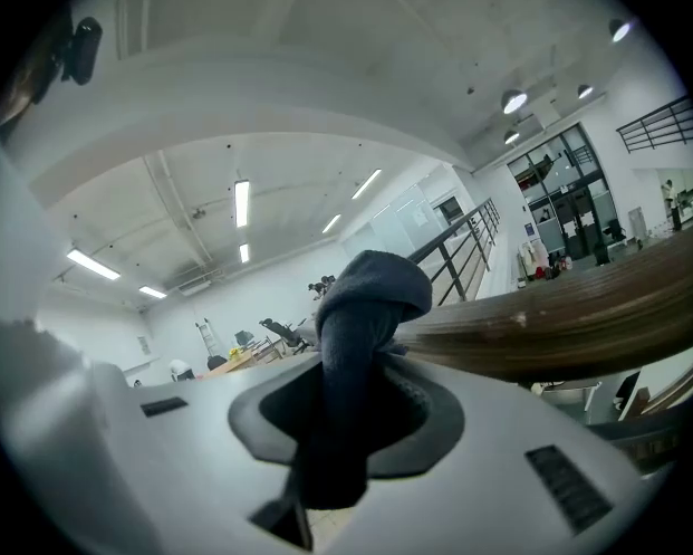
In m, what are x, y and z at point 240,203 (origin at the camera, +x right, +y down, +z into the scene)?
(-1.777, -1.219, 2.387)

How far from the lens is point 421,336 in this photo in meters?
0.213

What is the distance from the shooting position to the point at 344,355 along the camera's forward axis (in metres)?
0.104

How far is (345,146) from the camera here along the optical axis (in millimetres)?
3420

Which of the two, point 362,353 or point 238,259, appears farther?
point 238,259

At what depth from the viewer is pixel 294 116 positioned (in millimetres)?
847

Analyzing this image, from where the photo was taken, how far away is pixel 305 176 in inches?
153.08

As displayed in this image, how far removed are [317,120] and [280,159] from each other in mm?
2623

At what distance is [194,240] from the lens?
3.536 metres

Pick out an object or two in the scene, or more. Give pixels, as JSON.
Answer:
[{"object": "cloth", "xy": [372, 297]}]

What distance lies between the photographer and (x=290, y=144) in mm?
2708

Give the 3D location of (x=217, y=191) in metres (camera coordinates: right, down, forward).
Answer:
(-2.723, -1.778, 2.751)

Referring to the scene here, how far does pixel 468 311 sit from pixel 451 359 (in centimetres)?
6.5

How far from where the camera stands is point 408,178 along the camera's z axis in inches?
182.13

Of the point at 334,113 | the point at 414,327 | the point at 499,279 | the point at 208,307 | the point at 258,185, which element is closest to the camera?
the point at 414,327

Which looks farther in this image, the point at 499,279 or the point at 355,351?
the point at 499,279

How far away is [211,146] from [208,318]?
5236 millimetres

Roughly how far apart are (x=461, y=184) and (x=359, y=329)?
5.054 meters
